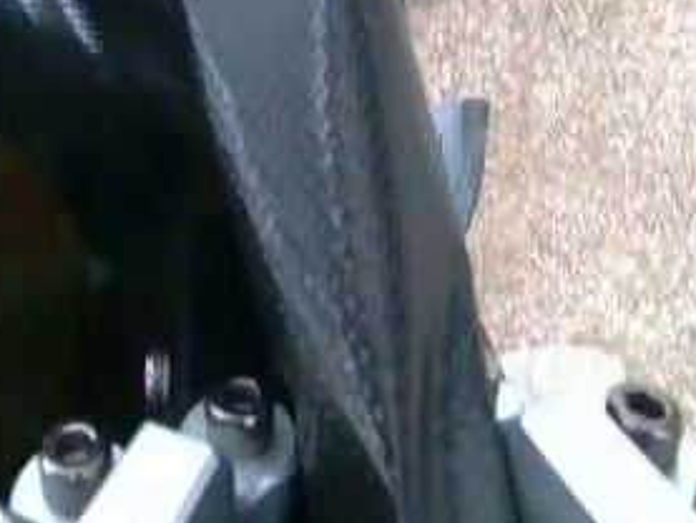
How much distance separates the camera from pixel (x=390, y=348)?
8.5 cm.

What's the depth to pixel (x=518, y=338)?
39.9 cm.

How far does the camera sit from pixel (x=400, y=330)?
8.7 cm.

Compare the depth of pixel (x=325, y=461) and pixel (x=486, y=28); which is closer to the camera?
Pixel (x=325, y=461).

